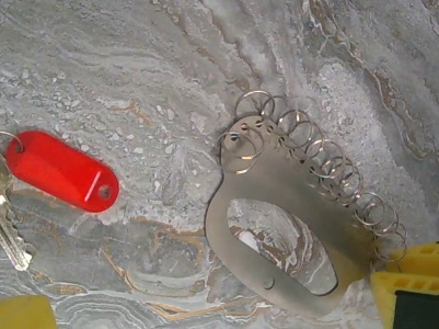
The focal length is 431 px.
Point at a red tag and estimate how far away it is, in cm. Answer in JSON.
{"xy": [64, 170], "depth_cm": 18.1}
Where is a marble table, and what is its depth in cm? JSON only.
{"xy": [427, 16], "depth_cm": 33.0}
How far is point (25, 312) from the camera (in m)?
0.085
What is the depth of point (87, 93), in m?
0.190
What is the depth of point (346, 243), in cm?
28.8
